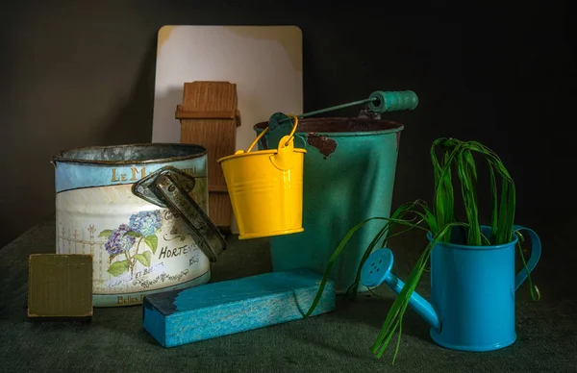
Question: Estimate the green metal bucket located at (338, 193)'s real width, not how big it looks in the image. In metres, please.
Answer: 0.146

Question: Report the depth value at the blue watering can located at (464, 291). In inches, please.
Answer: 34.9

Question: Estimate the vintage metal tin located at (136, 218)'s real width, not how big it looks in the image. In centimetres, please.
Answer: 14.2

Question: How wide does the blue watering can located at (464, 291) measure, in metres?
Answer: 0.123

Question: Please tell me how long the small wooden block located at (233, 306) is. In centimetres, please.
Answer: 16.5

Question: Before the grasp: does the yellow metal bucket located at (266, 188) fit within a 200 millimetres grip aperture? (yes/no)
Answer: yes

